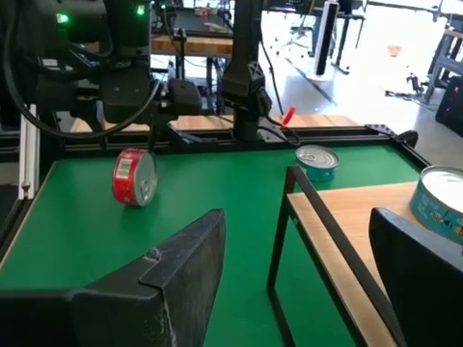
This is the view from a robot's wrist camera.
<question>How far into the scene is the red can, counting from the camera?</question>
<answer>43.6 centimeters</answer>
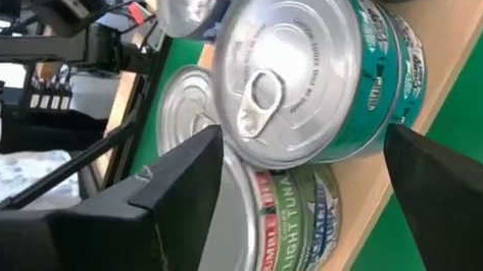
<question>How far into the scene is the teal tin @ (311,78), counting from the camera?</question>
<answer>12.9 centimeters</answer>
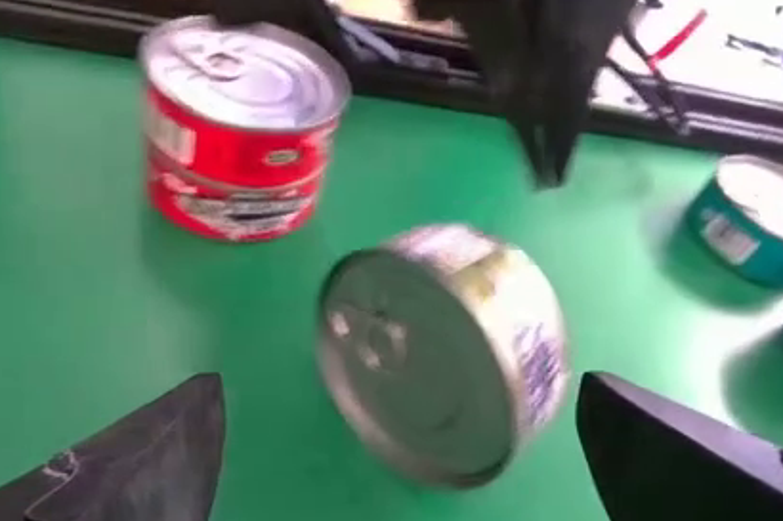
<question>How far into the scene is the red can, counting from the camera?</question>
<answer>23.7 centimeters</answer>
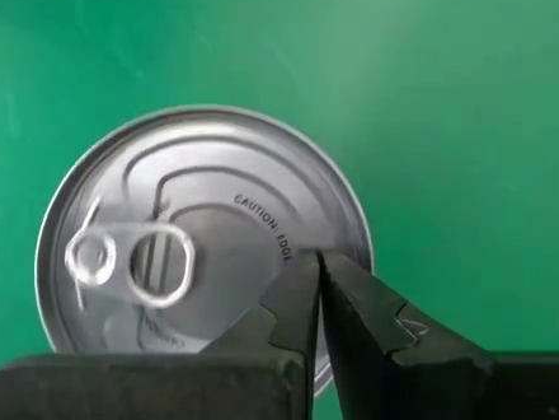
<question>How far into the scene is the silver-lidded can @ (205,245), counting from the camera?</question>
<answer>11.2 centimeters</answer>
